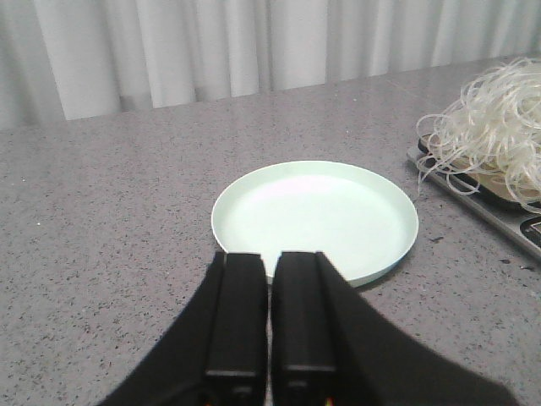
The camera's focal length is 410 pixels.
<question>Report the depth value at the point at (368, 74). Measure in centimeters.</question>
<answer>76.6 centimeters from the camera.</answer>
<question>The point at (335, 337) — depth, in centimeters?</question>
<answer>The camera is 8.0 centimeters from the point at (335, 337).</answer>
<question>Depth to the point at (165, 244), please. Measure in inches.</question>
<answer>14.8 inches or so.</answer>
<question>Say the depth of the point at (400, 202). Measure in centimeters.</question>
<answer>It's 38.5 centimeters away.</answer>
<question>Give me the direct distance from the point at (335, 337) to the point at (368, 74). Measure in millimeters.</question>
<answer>About 742 millimeters.</answer>
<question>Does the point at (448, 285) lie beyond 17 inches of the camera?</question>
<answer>nope</answer>
